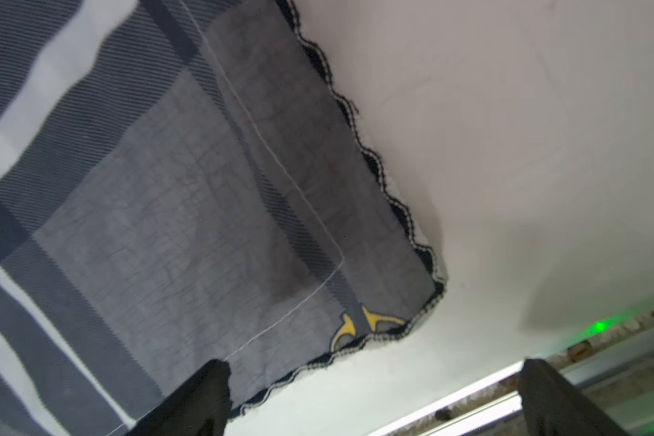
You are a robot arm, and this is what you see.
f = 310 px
1. left/right + up/down from the gripper's centerline to the cloth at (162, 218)
A. left 7.7cm, up 3.0cm
B. left 7.7cm, down 3.0cm
C. right 7.7cm, up 3.0cm
D. right 7.7cm, down 3.0cm
A. left 7.7cm, up 3.0cm
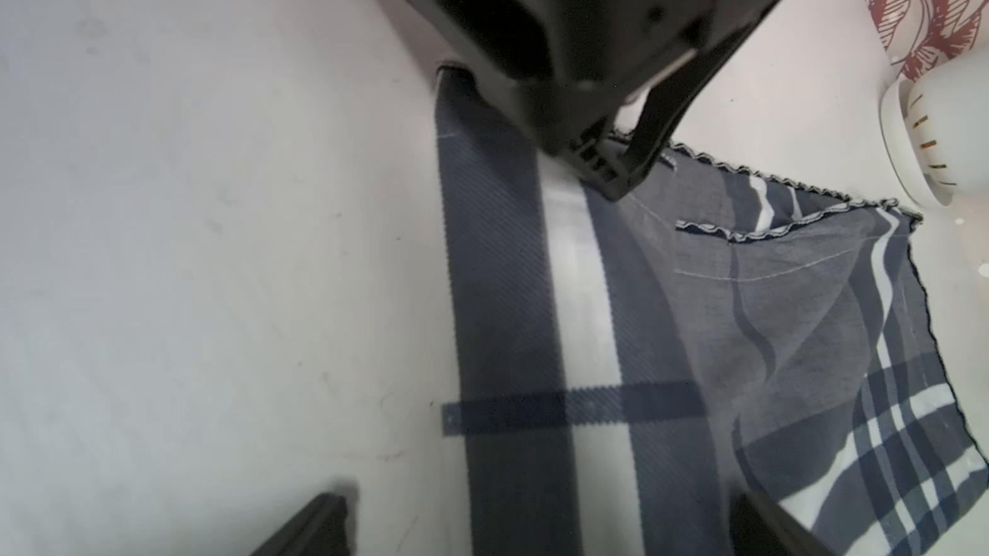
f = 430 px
2. left/right + up/down from the gripper's centerline to the cloth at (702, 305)
A. left 6.6cm, up 0.2cm
B. right 6.6cm, up 0.2cm
B. right 6.6cm, up 0.2cm
